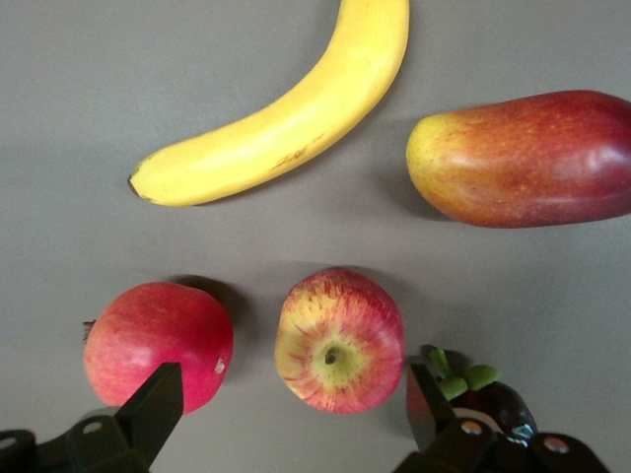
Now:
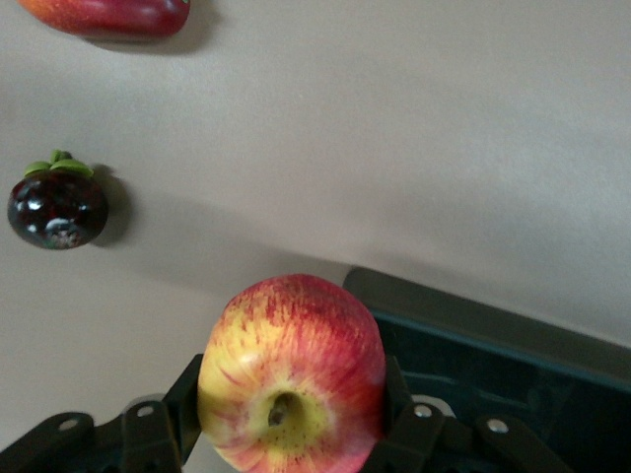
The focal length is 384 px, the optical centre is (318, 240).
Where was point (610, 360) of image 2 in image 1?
out of view
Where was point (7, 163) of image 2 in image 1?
hidden
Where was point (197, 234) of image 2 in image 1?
[612, 418]
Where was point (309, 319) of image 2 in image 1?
moved
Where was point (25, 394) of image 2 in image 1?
out of view
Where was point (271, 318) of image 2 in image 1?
moved
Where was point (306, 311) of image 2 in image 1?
moved
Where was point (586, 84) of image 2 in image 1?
out of view
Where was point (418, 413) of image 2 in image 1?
on the gripper
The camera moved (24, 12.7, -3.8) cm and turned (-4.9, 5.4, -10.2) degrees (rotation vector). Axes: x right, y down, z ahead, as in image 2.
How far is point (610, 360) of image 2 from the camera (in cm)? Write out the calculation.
Match in image 1: out of view, so can't triangulate
Depth ≈ 25.3 cm
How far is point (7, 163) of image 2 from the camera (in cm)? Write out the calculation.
Match in image 1: hidden, so can't triangulate
Depth ≈ 29.9 cm
